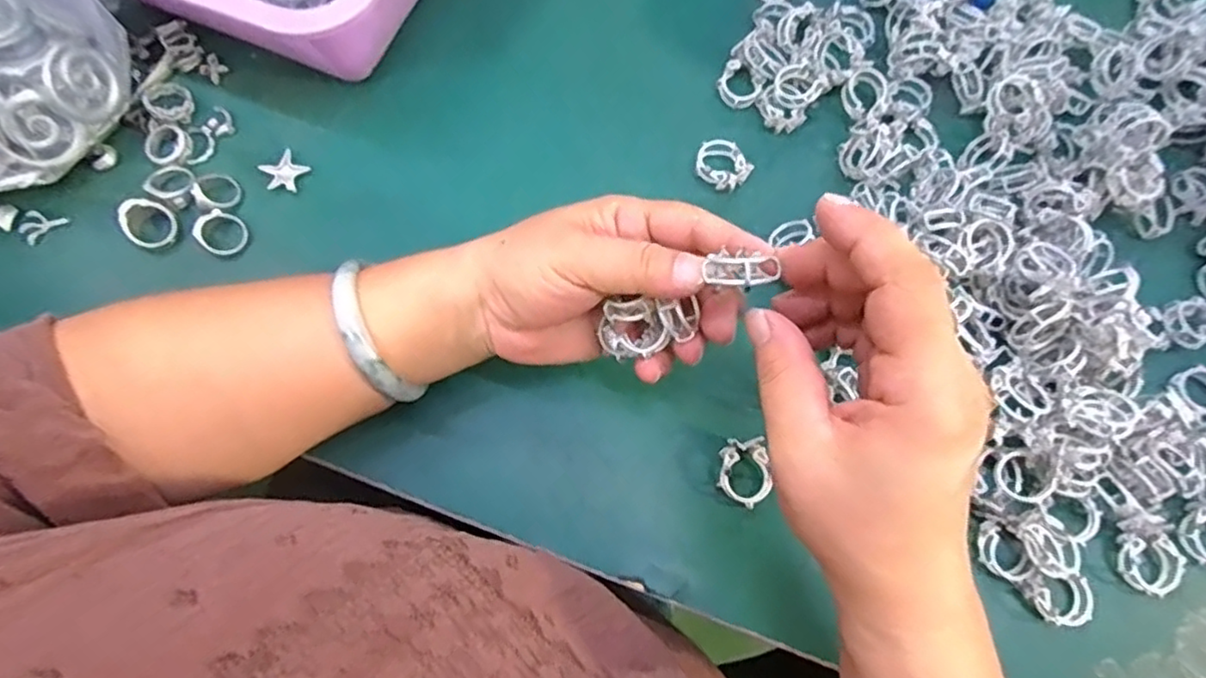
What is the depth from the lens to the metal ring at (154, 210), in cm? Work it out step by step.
Opposite edges: (118, 224), (179, 224)
Real size across the view ≈ 3.2 cm
Apparent size = 179 − 118 = 61 px
Focal length ≈ 650 px
Depth = focal length × real size / apparent size = 650 × 3.2 / 61 = 34.1 cm
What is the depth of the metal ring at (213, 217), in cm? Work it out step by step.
Opposite edges: (191, 232), (249, 232)
Real size across the view ≈ 3.1 cm
Apparent size = 249 − 191 = 58 px
Depth = focal length × real size / apparent size = 650 × 3.1 / 58 = 34.7 cm
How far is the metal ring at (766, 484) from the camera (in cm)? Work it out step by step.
Opposite edges: (752, 438), (752, 510)
Real size across the view ≈ 3.5 cm
Apparent size = 510 − 438 = 72 px
Depth = focal length × real size / apparent size = 650 × 3.5 / 72 = 31.6 cm
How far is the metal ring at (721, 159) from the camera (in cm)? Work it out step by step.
Opposite edges: (699, 146), (746, 180)
Real size across the view ≈ 3.2 cm
Apparent size = √((746 − 699)² + (180 − 146)²) = 58 px
Depth = focal length × real size / apparent size = 650 × 3.2 / 58 = 35.9 cm
